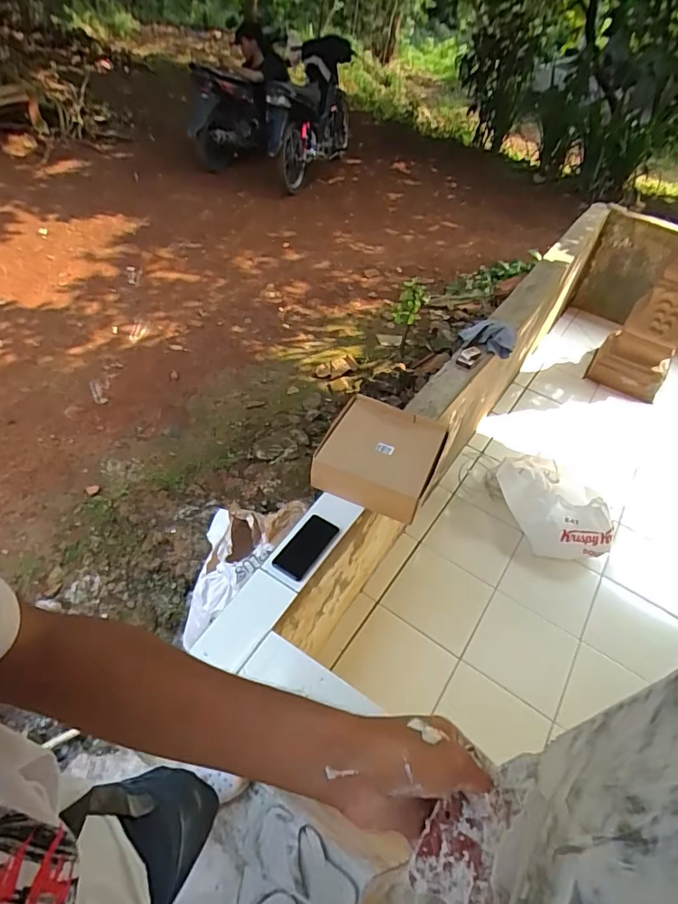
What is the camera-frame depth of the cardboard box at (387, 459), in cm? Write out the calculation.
Opposite edges: (326, 434), (431, 478)
Physical size across the view ≈ 27.9 cm
Apparent size = √((431 - 326)² + (478 - 434)²) = 114 px
Focal length ≈ 490 px
Distance from the camera = focal length × physical size / apparent size = 490 × 27.9 / 114 = 119.9 cm
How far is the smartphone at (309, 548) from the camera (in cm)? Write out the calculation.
Opposite edges: (328, 521), (283, 574)
Physical size across the view ≈ 15.0 cm
Apparent size = √((328 - 283)² + (574 - 521)²) = 70 px
Distance from the camera = focal length × physical size / apparent size = 490 × 15.0 / 70 = 105.0 cm
